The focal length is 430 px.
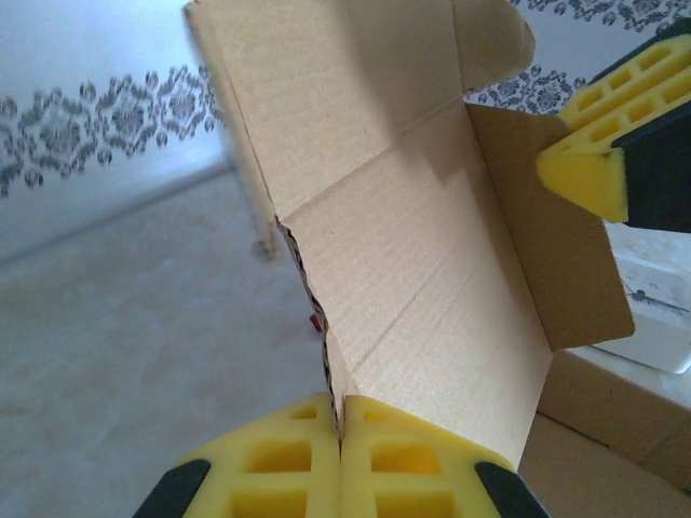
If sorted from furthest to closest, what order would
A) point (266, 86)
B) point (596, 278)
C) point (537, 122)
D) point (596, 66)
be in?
point (596, 66) > point (596, 278) > point (537, 122) > point (266, 86)

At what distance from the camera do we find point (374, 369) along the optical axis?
0.375 ft

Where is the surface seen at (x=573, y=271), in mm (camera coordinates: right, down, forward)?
(113, 4, 203)

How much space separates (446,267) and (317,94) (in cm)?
7.8

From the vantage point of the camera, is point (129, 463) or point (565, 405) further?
point (565, 405)

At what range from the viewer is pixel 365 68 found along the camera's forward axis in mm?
129

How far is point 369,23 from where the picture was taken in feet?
0.433

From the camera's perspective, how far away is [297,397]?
25.9 centimetres

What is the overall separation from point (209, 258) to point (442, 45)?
0.804ft

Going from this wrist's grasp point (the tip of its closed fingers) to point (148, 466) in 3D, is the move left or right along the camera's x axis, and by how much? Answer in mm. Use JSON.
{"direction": "left", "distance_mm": 99}

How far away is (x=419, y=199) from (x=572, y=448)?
206 mm

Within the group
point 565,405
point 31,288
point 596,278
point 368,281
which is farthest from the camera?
point 31,288

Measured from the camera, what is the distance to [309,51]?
10.8cm

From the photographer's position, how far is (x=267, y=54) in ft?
0.315

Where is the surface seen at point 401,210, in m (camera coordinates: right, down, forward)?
(0.020, -0.017, 0.137)

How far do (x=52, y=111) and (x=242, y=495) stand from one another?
370 mm

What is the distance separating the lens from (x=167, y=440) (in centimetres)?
22.9

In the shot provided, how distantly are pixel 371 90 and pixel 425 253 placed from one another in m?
0.056

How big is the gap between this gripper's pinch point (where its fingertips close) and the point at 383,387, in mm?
25

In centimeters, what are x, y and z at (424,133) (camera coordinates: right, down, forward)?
(3.2, -4.8, 15.6)

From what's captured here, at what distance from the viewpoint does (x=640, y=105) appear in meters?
0.147

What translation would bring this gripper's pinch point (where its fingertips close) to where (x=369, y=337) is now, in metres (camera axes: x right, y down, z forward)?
(0.008, -0.014, 0.021)

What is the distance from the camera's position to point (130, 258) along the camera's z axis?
33.8cm

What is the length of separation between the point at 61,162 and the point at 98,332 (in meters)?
0.161

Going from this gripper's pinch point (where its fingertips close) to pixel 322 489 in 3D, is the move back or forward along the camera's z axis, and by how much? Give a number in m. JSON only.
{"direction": "back", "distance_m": 0.036}

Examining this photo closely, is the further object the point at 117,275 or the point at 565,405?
the point at 117,275

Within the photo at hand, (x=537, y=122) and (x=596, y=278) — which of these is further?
(x=596, y=278)
